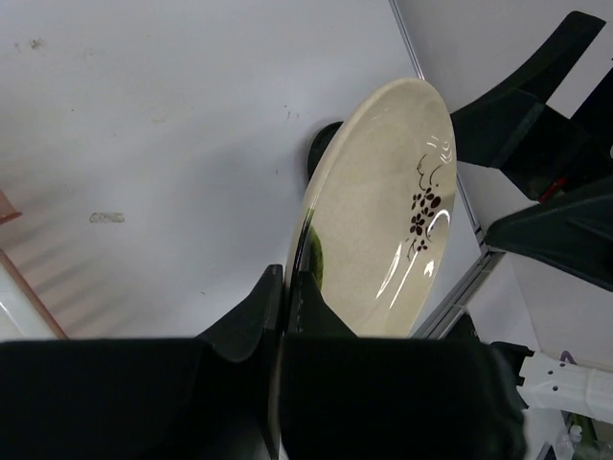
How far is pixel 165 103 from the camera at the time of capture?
40.7 centimetres

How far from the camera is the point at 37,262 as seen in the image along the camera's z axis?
33.5cm

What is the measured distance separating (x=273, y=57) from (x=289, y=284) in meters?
0.442

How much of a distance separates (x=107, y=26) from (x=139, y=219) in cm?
19.8

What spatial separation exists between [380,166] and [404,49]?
1.852 feet

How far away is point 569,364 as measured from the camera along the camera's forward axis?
1.636ft

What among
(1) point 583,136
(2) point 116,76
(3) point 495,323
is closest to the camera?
(1) point 583,136

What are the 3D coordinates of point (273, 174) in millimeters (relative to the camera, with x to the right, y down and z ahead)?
(-42, -75, 482)

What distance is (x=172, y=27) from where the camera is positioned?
414mm

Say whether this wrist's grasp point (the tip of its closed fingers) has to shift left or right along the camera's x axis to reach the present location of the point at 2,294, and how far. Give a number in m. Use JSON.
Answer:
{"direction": "left", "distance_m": 0.150}

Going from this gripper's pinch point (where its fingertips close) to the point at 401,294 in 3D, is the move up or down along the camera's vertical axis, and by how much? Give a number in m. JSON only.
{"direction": "down", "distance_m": 0.020}

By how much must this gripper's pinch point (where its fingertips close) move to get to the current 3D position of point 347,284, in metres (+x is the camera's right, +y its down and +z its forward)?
(0.026, 0.008, 0.036)

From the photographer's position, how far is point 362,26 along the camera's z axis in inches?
23.22

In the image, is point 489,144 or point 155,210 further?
point 155,210

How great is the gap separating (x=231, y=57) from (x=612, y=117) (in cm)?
38.8

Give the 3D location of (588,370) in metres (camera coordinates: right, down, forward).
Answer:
(0.365, 0.177, 0.481)

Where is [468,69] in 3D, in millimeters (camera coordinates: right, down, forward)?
(289, -291, 663)

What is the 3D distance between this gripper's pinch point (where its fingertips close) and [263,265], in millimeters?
323

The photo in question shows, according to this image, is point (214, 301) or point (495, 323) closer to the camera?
point (214, 301)

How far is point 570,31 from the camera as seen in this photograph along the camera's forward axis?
8.55 inches

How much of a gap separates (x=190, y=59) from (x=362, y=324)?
36.8 centimetres

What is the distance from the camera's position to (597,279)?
0.190 m

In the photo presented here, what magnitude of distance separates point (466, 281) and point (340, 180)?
2.144ft

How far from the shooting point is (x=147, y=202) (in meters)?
0.392

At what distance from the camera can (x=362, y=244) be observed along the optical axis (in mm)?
189

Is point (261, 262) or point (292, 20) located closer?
point (261, 262)

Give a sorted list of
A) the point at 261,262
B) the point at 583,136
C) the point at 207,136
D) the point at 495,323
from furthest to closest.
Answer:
the point at 495,323, the point at 261,262, the point at 207,136, the point at 583,136
